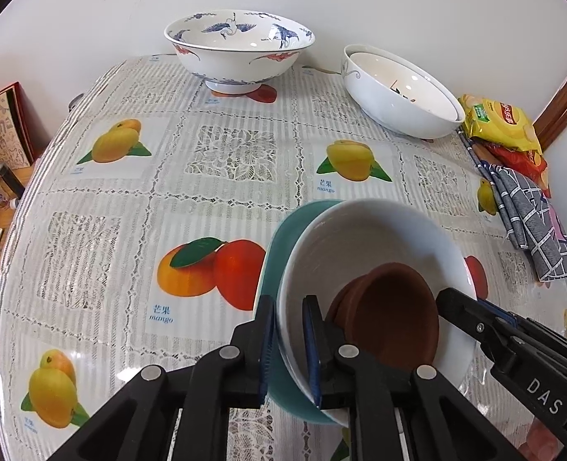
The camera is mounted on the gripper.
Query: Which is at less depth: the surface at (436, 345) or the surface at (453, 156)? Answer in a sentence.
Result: That would be the surface at (436, 345).
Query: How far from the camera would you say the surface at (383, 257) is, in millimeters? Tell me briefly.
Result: Depth: 143 mm.
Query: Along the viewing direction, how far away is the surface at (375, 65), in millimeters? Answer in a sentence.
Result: It's 333 mm away.
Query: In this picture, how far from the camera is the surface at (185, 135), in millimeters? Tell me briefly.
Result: Approximately 230 mm.
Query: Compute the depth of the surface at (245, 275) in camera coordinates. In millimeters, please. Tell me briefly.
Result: Estimated at 179 mm.
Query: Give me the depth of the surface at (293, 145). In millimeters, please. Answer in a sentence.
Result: The surface at (293, 145) sits about 249 mm away.
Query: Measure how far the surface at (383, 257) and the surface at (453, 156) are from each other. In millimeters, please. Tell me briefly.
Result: roughly 307 mm
